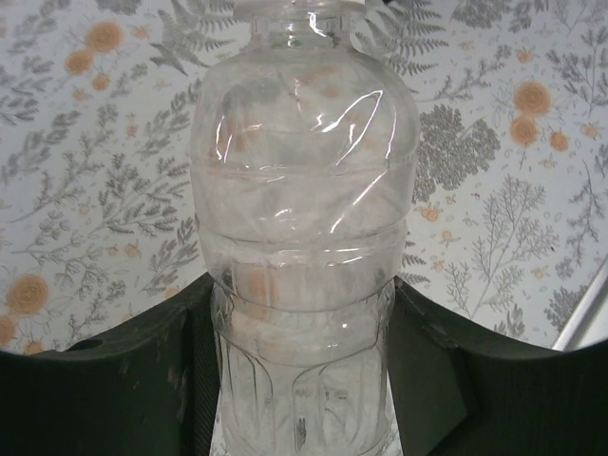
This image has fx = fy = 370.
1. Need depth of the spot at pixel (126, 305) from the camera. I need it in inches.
approx. 14.1 in
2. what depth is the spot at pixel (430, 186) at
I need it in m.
approx. 0.384 m
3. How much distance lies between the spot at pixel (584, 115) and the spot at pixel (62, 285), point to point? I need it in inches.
approx. 22.6 in
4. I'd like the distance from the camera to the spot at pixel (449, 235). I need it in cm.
approx. 37.3 cm
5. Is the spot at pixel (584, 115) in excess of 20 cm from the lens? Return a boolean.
true
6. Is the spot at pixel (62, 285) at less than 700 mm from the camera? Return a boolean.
true
